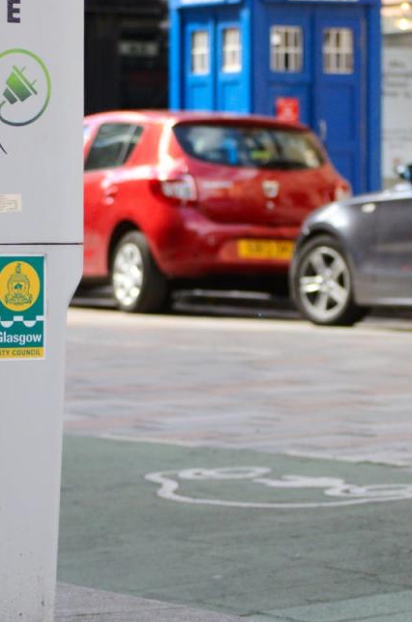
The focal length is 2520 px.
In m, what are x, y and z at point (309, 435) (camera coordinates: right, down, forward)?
(0.46, 0.55, 11.24)

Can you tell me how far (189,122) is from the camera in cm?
2085

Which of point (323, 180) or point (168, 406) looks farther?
point (323, 180)

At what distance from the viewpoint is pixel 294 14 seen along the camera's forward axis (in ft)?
83.5

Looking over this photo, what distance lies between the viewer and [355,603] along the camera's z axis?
7.08 m

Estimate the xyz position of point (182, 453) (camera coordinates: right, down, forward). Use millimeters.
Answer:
(-100, 597, 10613)

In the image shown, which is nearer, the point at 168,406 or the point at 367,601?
the point at 367,601

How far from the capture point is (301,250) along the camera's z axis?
19.8 m

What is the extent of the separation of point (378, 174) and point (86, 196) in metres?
5.78

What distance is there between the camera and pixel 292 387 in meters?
13.7

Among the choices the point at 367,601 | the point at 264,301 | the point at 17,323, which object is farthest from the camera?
the point at 264,301

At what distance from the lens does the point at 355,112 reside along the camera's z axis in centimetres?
2590

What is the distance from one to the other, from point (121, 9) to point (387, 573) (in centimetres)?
3588

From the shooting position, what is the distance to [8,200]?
544cm

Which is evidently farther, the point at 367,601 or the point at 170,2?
the point at 170,2

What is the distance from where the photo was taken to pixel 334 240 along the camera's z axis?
63.8 feet

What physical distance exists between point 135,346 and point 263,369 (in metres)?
2.10

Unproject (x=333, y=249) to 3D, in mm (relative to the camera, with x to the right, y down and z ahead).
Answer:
(986, -480, 19510)

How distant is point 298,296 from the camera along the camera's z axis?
19.9 metres

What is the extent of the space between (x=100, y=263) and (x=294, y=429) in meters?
9.96

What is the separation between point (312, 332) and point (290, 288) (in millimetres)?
1745

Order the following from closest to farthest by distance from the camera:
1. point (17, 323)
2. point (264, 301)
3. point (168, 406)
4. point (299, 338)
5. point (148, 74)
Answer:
point (17, 323) < point (168, 406) < point (299, 338) < point (264, 301) < point (148, 74)

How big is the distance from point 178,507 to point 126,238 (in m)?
12.1
